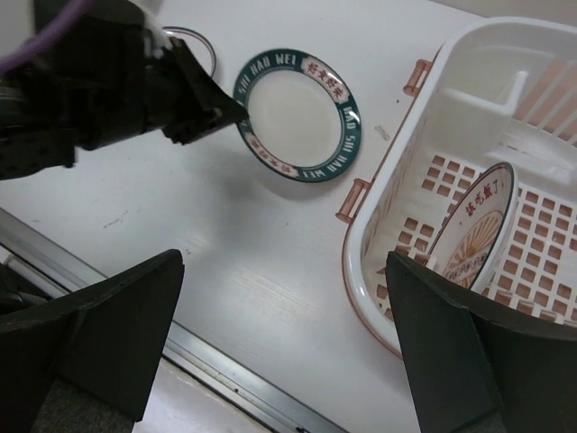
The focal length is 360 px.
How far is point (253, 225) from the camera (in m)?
0.494
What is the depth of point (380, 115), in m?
0.553
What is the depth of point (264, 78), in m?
0.491
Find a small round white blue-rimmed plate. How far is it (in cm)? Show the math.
Pixel: (297, 113)
Opposite edges: (251, 60), (344, 172)
Size in pixels = sqrt((344 - 251)^2 + (172 - 60)^2) = 146 px
Actual size ≈ 19.7 cm
Distance = focal length * actual size / size in pixels = 360 * 19.7 / 146 = 48.6 cm
